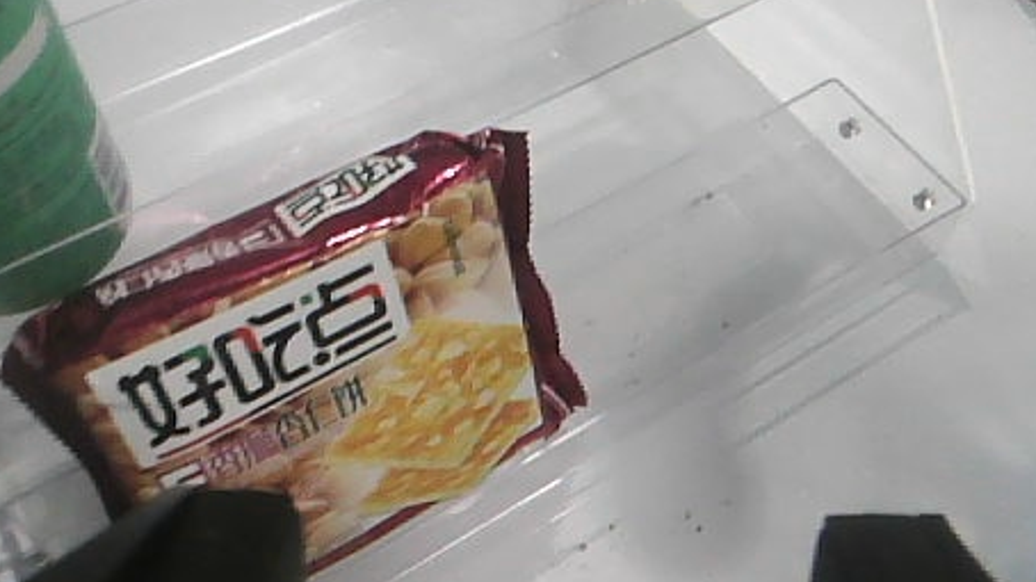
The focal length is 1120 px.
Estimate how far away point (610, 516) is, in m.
0.39
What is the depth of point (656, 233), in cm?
46.0
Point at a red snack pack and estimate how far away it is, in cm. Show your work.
Location: (341, 348)
Endpoints: (94, 477), (534, 272)
Size in the image = √((534 - 94)² + (477 - 272)²) = 485 px
Physical size ≈ 13.6 cm
Distance from the camera = focal length × physical size / size in the image = 1120 × 13.6 / 485 = 31.4 cm
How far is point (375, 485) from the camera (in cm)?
35.3
